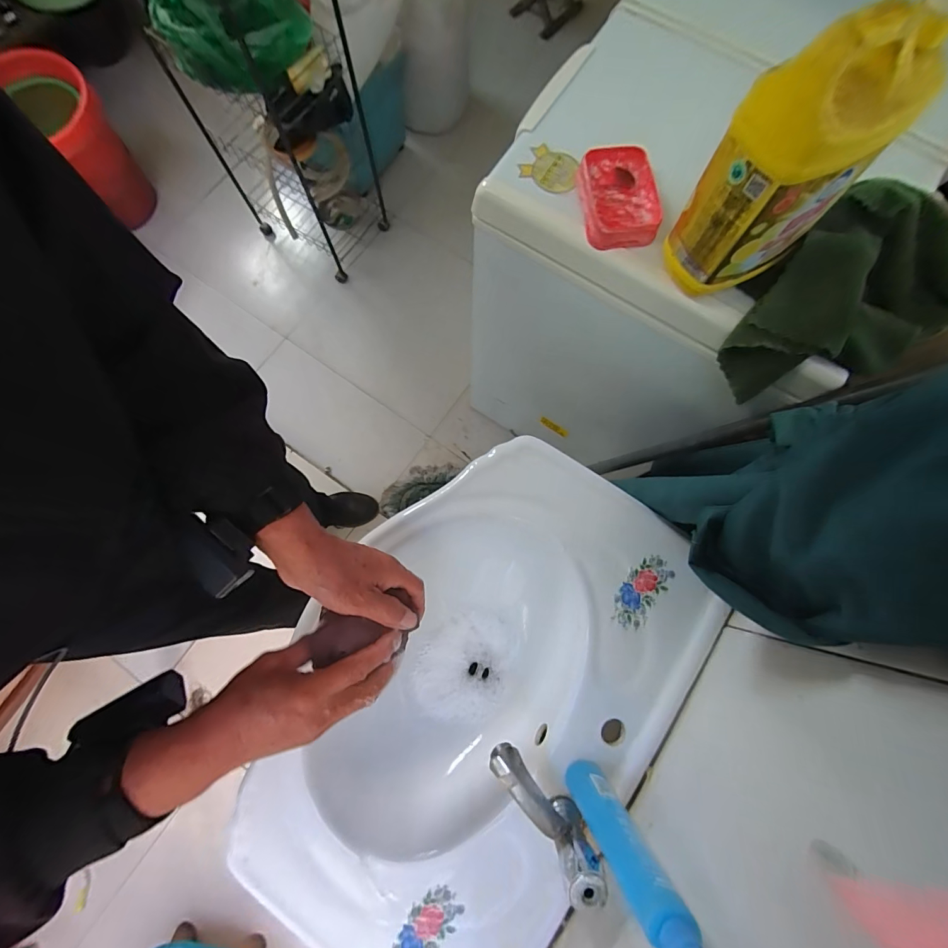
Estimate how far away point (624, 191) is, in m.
0.502
